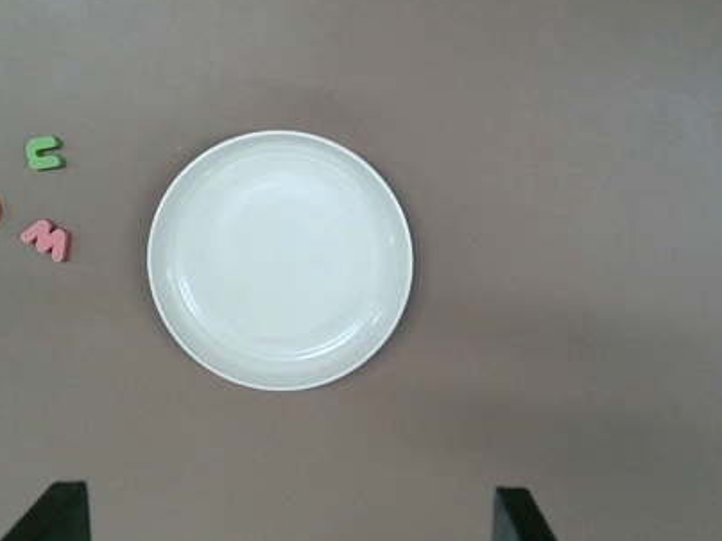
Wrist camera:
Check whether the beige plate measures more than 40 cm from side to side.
no

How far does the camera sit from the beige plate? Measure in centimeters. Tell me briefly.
About 53.8 cm from the camera.

